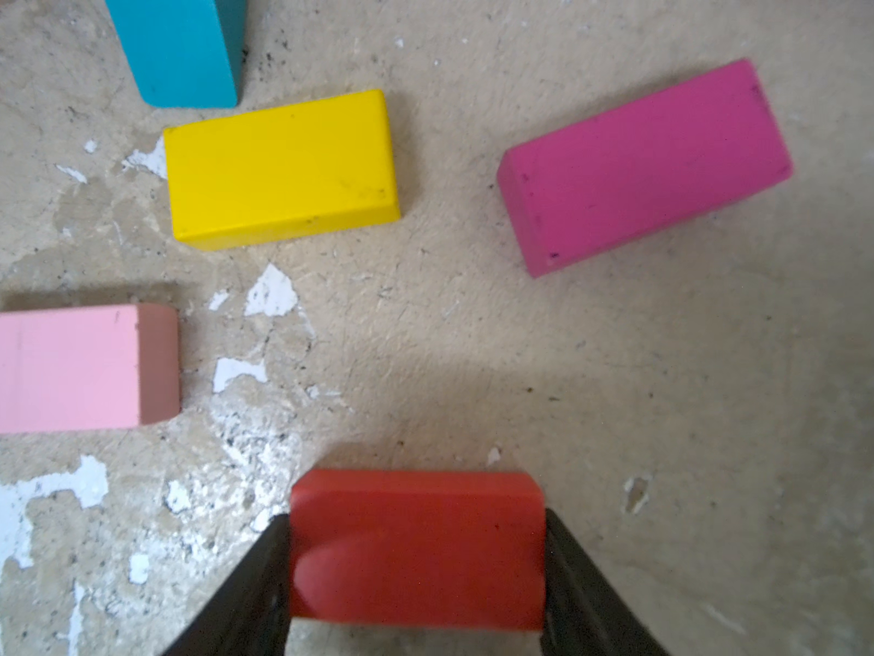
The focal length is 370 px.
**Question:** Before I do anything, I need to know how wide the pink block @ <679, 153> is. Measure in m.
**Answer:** I'd say 0.028 m.

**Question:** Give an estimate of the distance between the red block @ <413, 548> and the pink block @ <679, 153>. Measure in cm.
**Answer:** It comes to 10.5 cm.

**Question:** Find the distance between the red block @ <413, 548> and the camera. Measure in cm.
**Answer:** Somewhere near 8.4 cm.

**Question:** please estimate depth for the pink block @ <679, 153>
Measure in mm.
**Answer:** It's 86 mm away.

